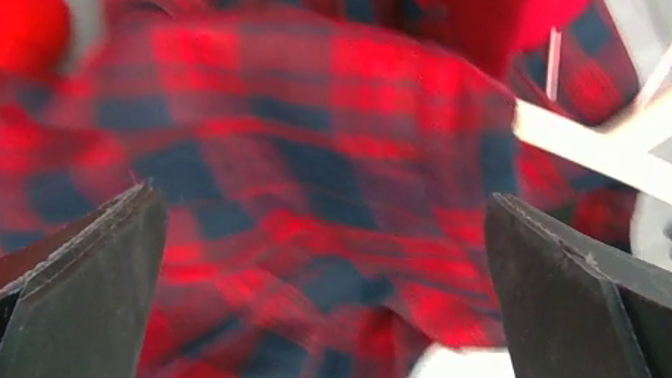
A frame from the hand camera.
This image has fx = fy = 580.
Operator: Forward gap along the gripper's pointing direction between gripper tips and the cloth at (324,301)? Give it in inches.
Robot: 3.4 in
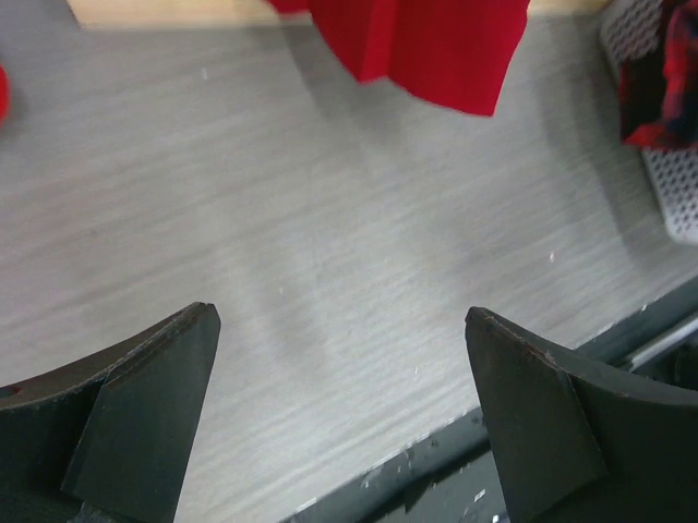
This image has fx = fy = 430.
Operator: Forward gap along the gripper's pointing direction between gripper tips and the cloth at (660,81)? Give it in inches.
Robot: 11.5 in
